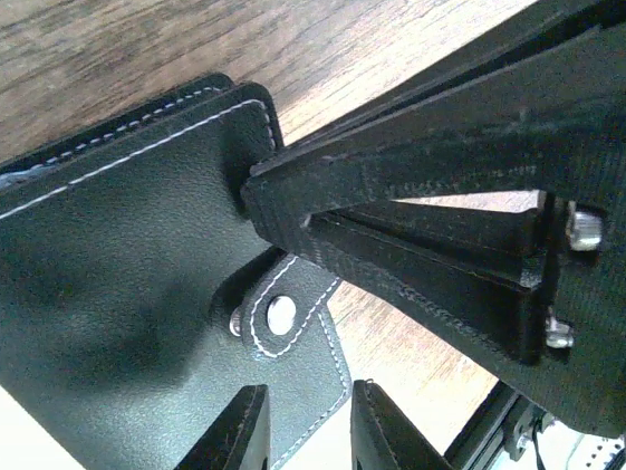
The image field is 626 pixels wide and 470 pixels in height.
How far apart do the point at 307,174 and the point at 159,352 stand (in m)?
0.054

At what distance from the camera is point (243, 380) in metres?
0.116

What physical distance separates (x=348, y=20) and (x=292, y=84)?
0.027m

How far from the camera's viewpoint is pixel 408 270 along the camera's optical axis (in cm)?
8.7

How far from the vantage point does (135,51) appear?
94mm

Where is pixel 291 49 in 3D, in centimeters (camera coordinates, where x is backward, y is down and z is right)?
(-11.9, -5.0, -0.6)

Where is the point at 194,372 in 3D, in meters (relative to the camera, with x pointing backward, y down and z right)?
(-0.105, 0.034, -0.029)

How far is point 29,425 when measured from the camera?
100 millimetres

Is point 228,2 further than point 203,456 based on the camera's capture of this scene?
Yes

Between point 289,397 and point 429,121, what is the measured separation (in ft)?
0.307

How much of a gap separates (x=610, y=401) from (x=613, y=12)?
2.21 inches

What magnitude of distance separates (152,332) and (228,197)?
0.034m

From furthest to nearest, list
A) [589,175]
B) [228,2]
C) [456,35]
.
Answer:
[456,35] → [228,2] → [589,175]

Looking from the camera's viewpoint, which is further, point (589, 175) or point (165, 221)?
point (165, 221)

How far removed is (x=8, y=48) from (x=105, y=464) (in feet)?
0.294

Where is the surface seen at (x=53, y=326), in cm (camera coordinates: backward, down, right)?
(-8.1, 1.7, -4.9)

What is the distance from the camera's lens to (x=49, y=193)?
2.89 inches

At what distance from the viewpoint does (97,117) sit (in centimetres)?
9.2

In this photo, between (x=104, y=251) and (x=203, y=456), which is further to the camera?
(x=104, y=251)

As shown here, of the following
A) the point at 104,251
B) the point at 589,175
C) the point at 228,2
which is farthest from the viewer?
the point at 228,2

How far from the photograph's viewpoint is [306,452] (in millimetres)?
178

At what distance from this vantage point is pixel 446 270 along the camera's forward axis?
0.088 m

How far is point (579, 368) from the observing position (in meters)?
0.064
